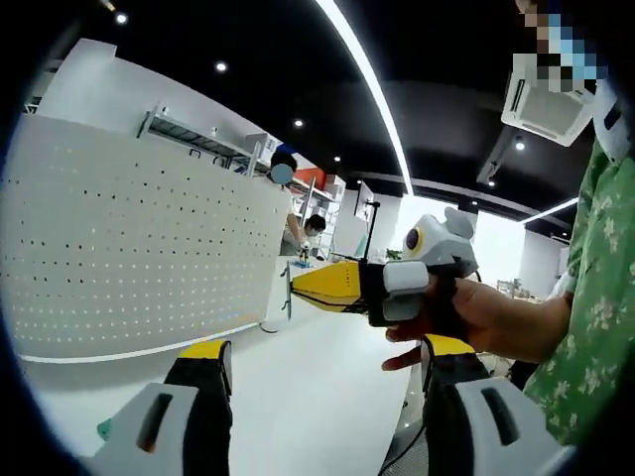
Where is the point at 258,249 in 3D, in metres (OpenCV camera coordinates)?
(-0.154, 0.016, 0.487)

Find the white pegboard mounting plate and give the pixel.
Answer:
(140, 248)

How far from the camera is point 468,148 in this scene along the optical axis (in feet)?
8.579

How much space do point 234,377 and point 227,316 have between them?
16.4 cm

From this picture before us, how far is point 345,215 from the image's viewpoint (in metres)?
5.461

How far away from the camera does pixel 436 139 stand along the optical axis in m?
2.803

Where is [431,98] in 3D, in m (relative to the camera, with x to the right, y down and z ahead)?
(1.357, -1.806, 1.903)

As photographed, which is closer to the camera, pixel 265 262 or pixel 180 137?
pixel 265 262

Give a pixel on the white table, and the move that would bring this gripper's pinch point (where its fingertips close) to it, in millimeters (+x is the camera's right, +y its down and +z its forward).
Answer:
(317, 397), offset (-6, 236, 189)

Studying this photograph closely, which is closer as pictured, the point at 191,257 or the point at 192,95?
the point at 191,257

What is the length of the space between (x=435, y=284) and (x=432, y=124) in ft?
10.808

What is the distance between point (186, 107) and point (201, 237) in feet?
9.283

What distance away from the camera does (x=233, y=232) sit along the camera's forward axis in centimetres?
41.0

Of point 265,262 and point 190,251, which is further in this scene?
point 265,262

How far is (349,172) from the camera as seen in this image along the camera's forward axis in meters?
5.309

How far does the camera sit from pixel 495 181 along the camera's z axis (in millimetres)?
2971

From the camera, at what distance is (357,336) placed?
2.016 feet

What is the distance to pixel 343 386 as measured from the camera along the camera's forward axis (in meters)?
0.359

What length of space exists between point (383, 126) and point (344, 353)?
11.175ft
